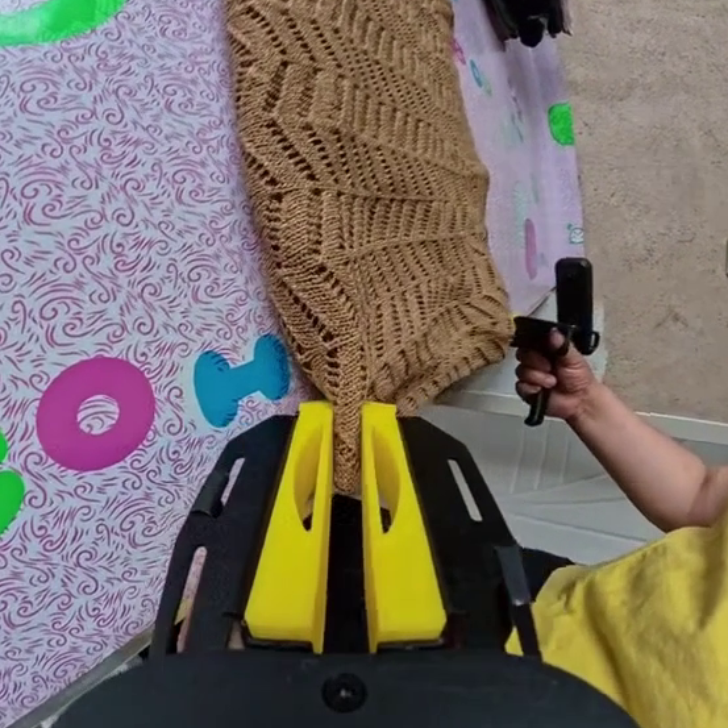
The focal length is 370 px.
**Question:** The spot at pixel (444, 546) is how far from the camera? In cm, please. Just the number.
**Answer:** 7.3

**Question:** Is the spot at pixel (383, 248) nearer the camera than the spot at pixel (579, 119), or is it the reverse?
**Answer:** spot at pixel (383, 248)

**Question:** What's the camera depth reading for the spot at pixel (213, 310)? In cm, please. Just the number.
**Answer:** 16.0

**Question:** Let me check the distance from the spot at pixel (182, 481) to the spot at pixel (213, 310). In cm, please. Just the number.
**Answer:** 7.8

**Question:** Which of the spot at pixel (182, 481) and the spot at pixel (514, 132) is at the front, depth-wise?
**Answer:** spot at pixel (182, 481)

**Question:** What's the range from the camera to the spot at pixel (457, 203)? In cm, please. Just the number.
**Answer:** 33.1

